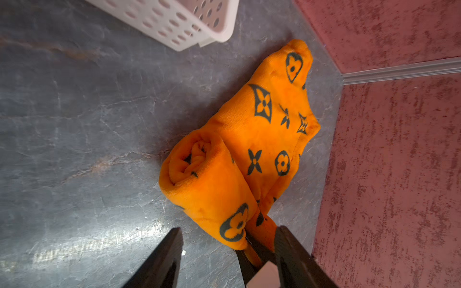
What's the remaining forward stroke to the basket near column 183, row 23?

approx. 11.0 centimetres

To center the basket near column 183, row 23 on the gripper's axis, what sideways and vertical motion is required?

4.0 centimetres left and 11.2 centimetres up

